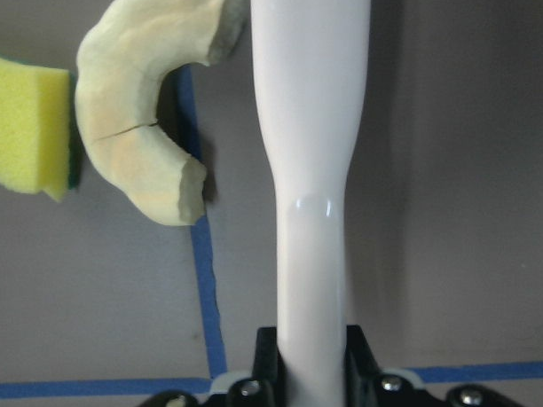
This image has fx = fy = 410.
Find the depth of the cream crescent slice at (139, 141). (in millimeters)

171 mm

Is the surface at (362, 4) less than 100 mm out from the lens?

no

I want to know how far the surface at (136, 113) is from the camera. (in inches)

7 in

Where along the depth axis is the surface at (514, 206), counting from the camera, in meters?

0.19 m

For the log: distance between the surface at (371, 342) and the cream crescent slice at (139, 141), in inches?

6 in

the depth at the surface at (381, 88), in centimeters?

19 cm

